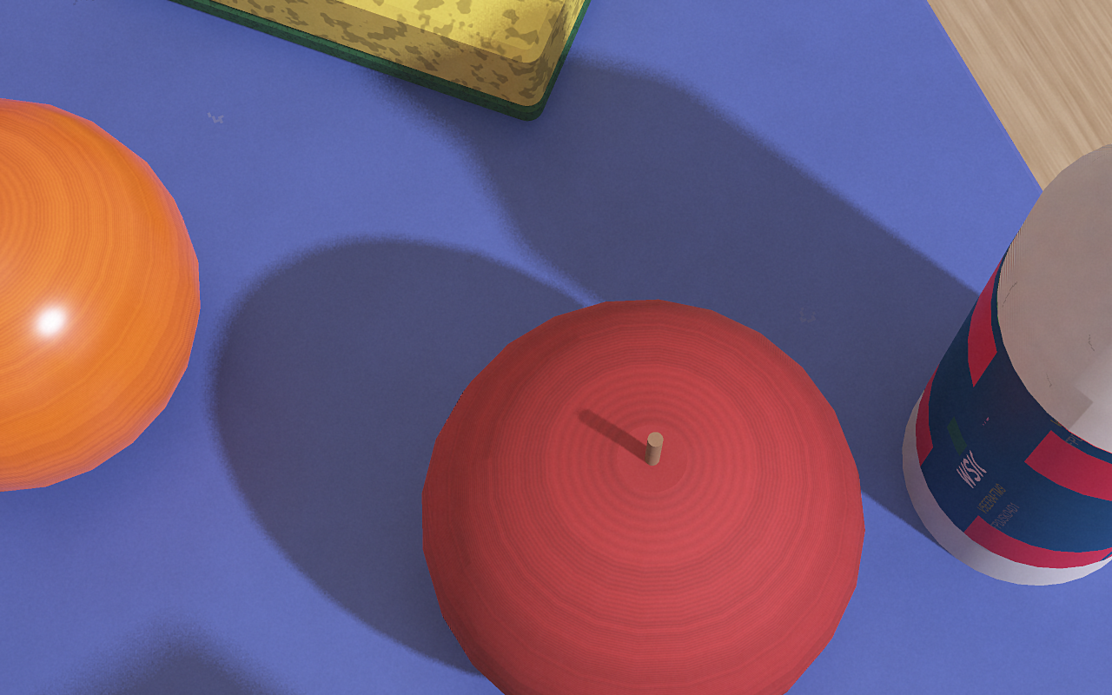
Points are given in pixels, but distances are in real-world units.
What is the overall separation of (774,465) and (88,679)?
151 millimetres

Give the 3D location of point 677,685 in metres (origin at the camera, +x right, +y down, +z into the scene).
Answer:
(0.020, 0.057, 0.289)

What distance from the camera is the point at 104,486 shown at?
362 mm

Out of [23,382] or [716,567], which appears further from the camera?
[23,382]

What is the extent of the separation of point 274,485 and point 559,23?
0.118 m

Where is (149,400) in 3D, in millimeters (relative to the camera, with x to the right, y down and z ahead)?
(-78, 10, 331)

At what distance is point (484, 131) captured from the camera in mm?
392

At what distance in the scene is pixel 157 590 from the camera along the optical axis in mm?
354

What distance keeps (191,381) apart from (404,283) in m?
0.051

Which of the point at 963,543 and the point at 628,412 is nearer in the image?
the point at 628,412

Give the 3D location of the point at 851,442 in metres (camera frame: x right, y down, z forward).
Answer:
(0.063, 0.020, 0.365)

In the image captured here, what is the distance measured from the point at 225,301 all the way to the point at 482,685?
102 mm

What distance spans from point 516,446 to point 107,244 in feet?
0.283

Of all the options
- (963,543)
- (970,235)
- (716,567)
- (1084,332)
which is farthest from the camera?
(970,235)

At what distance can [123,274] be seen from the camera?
0.316 m

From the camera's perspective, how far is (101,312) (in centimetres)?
31.2

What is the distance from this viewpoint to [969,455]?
1.042 feet

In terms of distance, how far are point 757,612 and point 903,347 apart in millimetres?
106

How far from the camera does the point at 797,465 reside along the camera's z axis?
292 mm

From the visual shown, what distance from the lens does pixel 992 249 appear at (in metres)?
0.382

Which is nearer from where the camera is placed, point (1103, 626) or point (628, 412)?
point (628, 412)

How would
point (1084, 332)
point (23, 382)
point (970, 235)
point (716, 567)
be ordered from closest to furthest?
point (1084, 332)
point (716, 567)
point (23, 382)
point (970, 235)

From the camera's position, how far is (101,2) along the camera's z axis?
404 mm
